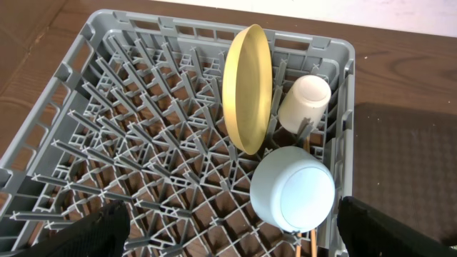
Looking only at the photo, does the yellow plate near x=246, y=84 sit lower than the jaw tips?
No
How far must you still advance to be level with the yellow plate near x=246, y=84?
About 294 mm
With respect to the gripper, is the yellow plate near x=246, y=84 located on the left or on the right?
Right
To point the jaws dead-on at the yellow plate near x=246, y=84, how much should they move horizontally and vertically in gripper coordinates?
Right: 26 mm / down: 28 mm
